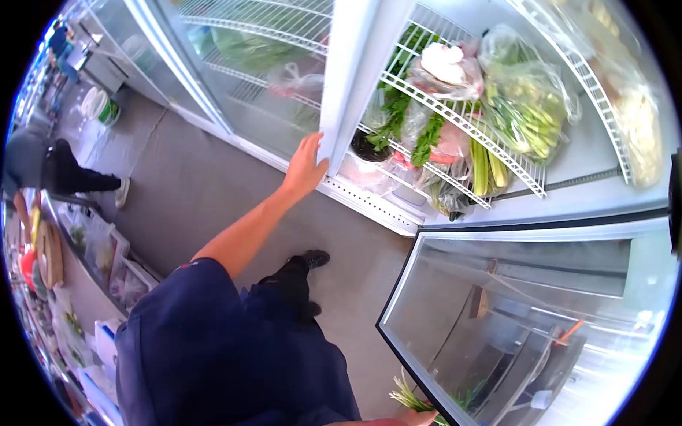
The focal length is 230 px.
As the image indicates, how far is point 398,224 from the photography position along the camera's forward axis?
1.21 m

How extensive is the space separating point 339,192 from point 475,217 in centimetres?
67.8

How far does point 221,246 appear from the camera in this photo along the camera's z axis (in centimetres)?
34.3

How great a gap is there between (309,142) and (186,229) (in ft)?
5.60

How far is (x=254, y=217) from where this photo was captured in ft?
1.25

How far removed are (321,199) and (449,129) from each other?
3.118 feet

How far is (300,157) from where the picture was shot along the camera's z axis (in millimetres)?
447

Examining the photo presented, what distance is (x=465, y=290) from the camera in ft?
4.57

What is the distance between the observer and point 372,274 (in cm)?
149.2

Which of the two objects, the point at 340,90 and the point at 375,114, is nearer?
the point at 340,90

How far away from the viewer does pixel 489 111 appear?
0.36 m

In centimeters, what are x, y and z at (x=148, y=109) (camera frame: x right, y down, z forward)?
(-175.9, -91.4, 131.5)

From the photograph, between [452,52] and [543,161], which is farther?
[543,161]

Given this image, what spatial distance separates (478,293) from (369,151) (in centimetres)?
144.8

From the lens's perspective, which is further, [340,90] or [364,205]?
[364,205]

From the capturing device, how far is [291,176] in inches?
17.18

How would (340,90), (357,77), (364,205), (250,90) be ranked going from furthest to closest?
(364,205), (250,90), (340,90), (357,77)

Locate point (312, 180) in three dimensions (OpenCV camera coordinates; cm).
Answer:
(-5.9, -6.6, 45.4)

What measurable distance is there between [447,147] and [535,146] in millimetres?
249

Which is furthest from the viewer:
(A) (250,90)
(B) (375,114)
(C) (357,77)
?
(A) (250,90)

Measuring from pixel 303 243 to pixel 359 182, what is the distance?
631mm

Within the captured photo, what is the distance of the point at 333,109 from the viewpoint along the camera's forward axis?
45.5 cm

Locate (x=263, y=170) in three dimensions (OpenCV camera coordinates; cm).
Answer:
(-51.3, -27.7, 140.7)
